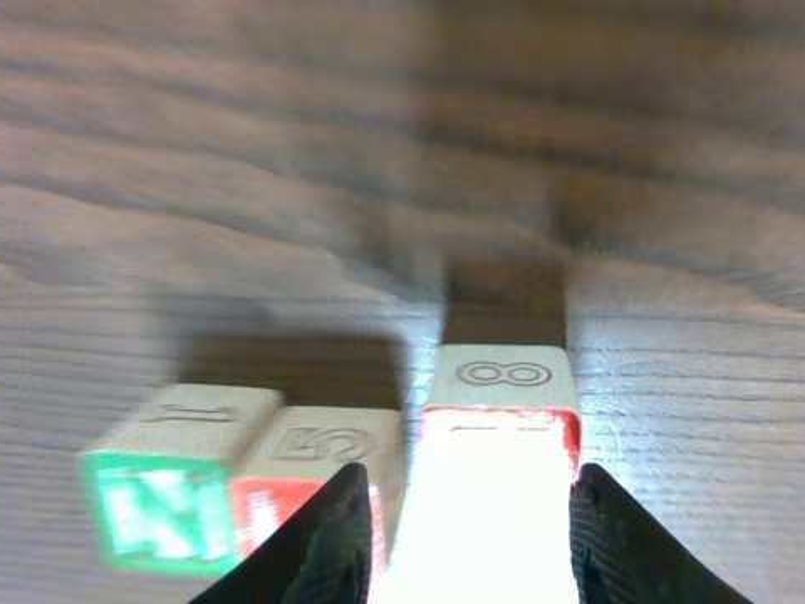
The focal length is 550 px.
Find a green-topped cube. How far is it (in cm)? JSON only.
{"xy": [156, 467], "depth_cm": 10.9}
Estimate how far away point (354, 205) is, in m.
0.12
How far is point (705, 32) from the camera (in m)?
0.10
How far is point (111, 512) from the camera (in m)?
0.11
